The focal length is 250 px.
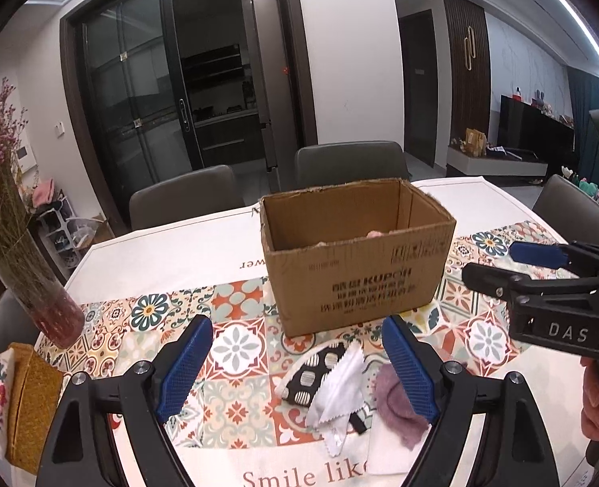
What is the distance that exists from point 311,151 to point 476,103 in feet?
8.732

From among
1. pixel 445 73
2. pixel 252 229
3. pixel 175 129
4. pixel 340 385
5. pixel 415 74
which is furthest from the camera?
pixel 415 74

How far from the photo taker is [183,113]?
1.217 meters

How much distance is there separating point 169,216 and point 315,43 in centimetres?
118.2

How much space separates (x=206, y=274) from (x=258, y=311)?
15.6 cm

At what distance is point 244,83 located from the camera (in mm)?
2813

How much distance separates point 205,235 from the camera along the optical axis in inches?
22.97

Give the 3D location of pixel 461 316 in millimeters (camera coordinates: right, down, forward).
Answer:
(253, 112, 311)

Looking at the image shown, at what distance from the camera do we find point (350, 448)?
0.648ft

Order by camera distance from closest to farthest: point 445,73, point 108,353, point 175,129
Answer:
point 108,353 → point 175,129 → point 445,73

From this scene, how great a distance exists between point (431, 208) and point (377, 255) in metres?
0.126

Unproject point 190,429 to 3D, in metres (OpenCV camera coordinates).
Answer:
(-0.138, 0.234, 0.223)

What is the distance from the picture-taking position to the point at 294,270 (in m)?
0.254

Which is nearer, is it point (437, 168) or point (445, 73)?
point (445, 73)

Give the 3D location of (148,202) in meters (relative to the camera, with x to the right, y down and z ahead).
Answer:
(-0.465, -0.132, 0.650)

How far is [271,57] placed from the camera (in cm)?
121.3

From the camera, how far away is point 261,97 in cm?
139.5

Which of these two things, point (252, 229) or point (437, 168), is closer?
point (252, 229)

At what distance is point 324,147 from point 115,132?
4.779 ft

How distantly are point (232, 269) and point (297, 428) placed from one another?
31.8 cm

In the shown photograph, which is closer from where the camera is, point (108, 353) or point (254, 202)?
point (108, 353)

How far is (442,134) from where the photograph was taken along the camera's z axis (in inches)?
91.83

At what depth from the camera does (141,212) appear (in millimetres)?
651
